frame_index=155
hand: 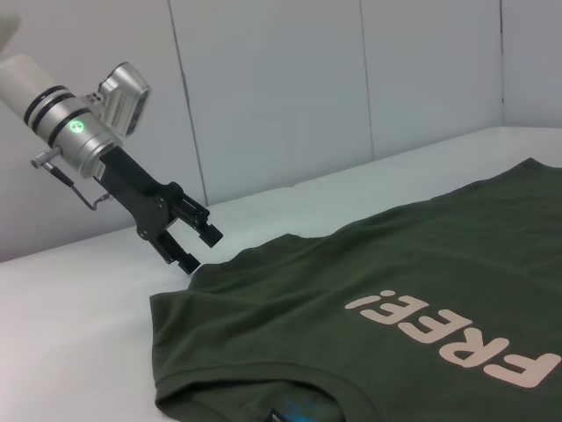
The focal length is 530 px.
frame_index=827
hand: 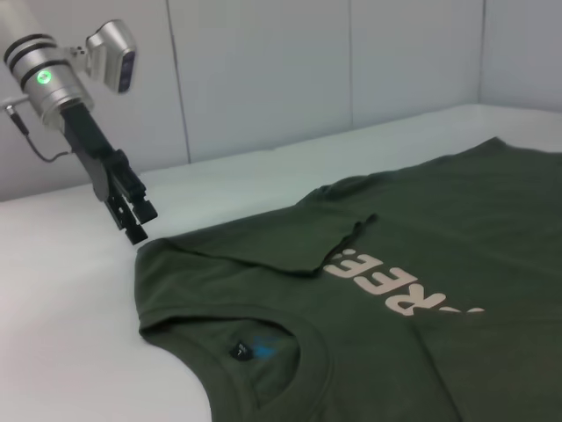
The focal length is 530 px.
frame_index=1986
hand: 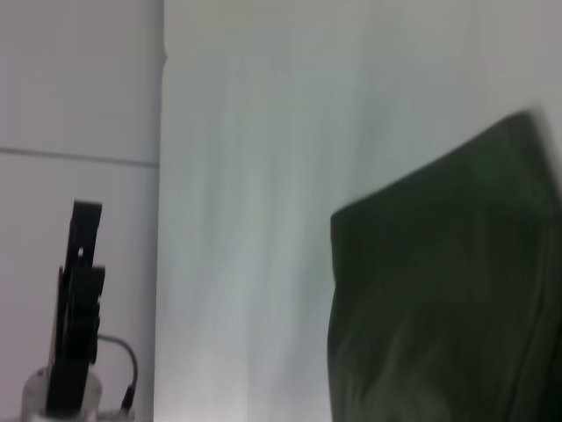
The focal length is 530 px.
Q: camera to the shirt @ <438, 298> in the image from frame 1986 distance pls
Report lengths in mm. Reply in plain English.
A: Its depth is about 340 mm.
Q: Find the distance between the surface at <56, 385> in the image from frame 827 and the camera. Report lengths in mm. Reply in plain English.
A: Depth: 386 mm.
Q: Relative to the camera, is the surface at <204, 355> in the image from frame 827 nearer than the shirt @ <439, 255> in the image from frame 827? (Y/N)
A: Y.
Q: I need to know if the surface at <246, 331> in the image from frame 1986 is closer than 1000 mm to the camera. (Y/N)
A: Y.
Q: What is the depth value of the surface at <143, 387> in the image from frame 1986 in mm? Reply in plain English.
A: Roughly 820 mm.
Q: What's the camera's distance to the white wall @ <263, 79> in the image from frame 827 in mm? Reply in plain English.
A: I'd estimate 1038 mm.
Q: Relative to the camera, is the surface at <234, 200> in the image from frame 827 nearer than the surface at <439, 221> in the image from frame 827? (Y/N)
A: N.
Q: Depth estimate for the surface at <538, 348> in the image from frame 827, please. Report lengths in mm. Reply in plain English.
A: Roughly 372 mm.
